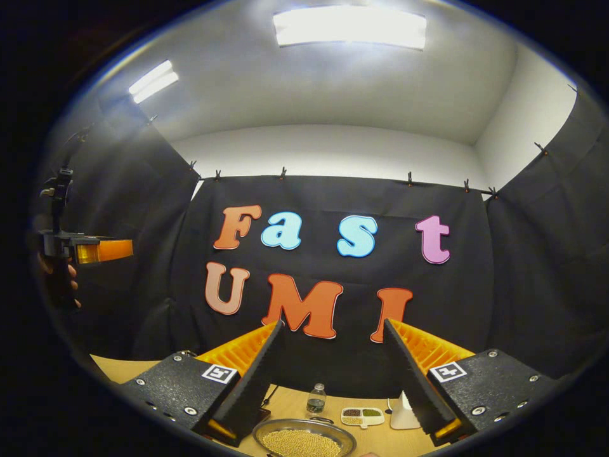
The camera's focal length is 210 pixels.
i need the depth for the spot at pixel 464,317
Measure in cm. 59.7 cm
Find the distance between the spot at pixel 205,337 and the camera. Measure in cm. 81.1 cm
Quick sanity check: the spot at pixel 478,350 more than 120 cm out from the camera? No
